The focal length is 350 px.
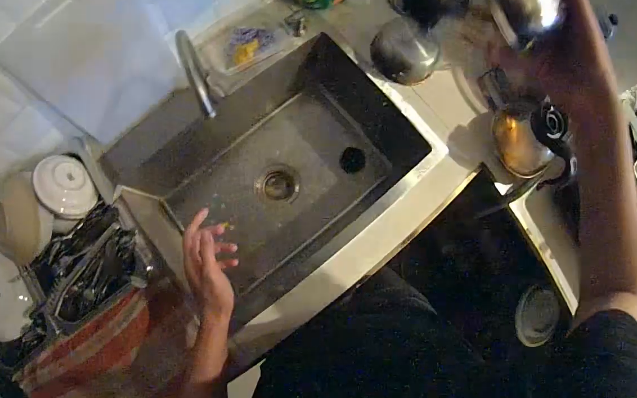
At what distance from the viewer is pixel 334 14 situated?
27.69 inches

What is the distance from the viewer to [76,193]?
0.53m

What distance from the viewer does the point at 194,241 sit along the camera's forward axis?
0.50m

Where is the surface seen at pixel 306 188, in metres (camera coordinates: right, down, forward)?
(-0.029, -0.025, 0.865)

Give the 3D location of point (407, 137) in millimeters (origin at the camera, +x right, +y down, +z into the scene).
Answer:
(237, -159, 885)

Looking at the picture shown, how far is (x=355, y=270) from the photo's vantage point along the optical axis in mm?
642

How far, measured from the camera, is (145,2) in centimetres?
46.2

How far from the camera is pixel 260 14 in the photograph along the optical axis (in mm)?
634

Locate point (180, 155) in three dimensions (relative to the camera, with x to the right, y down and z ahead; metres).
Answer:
(-0.311, -0.097, 0.738)

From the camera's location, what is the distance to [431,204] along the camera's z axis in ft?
2.18

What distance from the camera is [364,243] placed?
25.33 inches

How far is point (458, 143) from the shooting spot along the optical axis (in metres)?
0.68
